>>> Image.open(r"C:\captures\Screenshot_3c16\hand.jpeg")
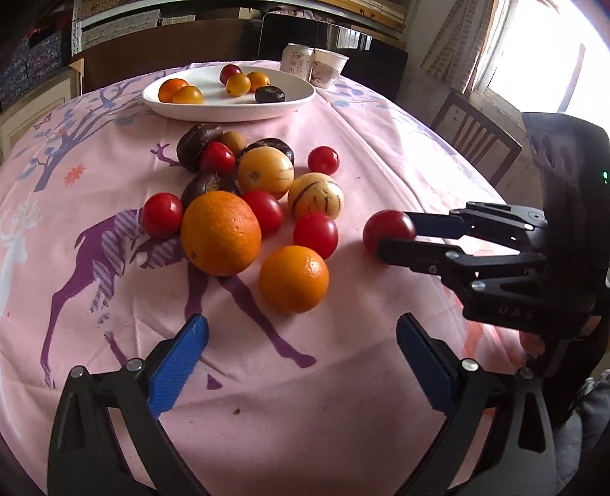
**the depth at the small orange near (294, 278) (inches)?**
The distance between the lens and the small orange near (294, 278) is 4.3 inches.

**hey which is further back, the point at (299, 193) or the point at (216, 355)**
Comparing the point at (216, 355) and the point at (299, 193), the more distant object is the point at (299, 193).

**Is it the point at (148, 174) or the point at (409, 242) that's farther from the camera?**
Looking at the point at (148, 174) and the point at (409, 242), the one further back is the point at (148, 174).

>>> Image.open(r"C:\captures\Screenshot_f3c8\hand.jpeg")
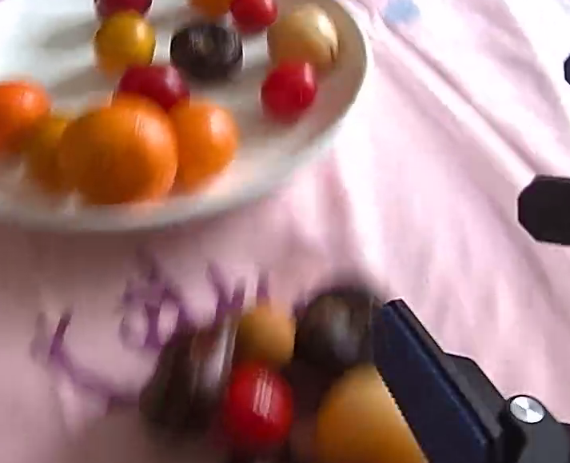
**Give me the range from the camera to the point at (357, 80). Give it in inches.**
In this image, the depth of the point at (357, 80) is roughly 9.2 inches.

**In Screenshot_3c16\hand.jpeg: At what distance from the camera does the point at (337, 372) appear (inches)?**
In camera coordinates, the point at (337, 372) has a depth of 4.4 inches.

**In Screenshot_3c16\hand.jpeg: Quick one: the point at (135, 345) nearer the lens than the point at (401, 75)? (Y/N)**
Y

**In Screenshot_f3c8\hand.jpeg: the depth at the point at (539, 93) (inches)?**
From where the picture was taken, the point at (539, 93) is about 11.1 inches away.

